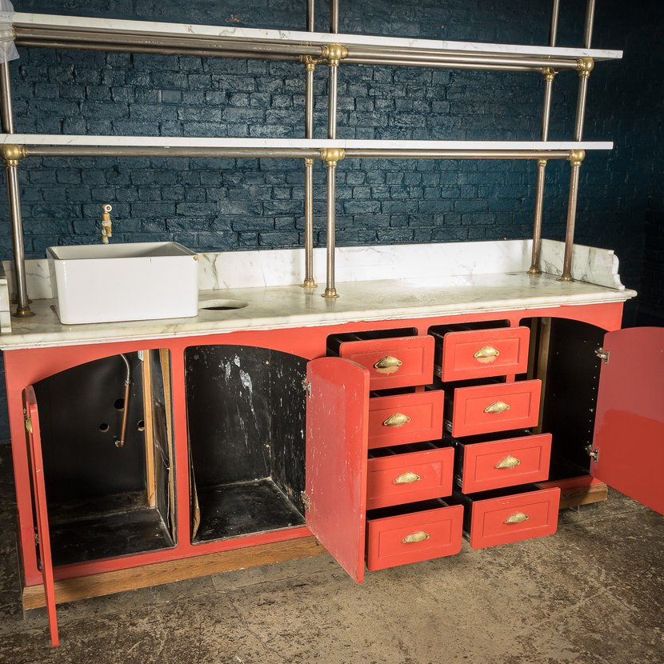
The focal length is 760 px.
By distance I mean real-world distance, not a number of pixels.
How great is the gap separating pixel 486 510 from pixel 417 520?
1.03ft

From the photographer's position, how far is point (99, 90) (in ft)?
13.7

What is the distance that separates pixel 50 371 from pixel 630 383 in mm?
2267

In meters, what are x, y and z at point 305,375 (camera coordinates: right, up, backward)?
(-0.10, -0.17, -2.96)

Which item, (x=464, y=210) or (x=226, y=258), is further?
(x=464, y=210)

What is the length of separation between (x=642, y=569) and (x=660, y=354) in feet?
2.78

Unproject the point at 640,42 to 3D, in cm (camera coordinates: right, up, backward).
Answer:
(218, 204, -544)

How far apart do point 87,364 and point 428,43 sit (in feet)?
6.33

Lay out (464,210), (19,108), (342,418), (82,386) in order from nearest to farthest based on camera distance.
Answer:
(342,418)
(82,386)
(19,108)
(464,210)

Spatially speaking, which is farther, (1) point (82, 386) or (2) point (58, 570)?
(1) point (82, 386)

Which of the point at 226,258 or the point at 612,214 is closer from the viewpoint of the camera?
the point at 226,258

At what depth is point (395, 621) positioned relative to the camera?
8.52 feet

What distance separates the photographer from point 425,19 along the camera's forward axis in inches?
189

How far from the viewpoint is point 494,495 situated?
3.15 m

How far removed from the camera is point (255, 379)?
11.2 ft

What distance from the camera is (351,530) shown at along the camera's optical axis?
8.49 ft

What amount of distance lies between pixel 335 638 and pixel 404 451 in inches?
31.8

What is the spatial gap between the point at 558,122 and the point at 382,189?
55.4 inches

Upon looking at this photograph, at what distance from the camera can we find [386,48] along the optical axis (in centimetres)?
312

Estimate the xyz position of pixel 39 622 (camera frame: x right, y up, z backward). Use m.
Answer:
(-1.00, -0.99, -2.57)

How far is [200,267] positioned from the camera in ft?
10.6

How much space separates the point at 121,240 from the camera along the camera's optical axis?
4.34 metres

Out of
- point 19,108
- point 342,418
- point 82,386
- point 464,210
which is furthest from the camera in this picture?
point 464,210
